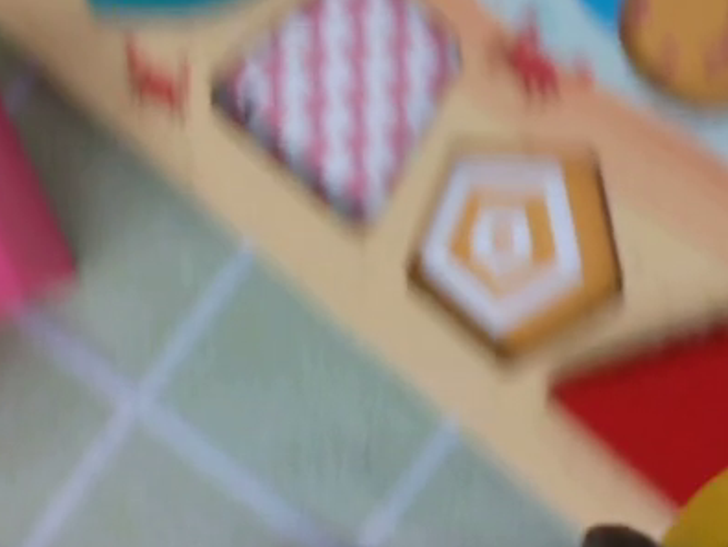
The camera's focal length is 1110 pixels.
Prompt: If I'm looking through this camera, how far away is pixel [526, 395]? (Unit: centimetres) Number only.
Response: 19.7

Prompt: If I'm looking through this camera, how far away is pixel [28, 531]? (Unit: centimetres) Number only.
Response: 20.9

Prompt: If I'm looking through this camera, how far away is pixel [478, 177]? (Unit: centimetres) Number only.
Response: 19.1

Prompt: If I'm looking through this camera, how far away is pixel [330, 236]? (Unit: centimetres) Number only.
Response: 19.7

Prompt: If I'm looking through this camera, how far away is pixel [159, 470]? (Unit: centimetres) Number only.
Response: 20.8

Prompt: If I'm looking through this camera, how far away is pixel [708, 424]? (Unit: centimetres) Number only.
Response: 19.1

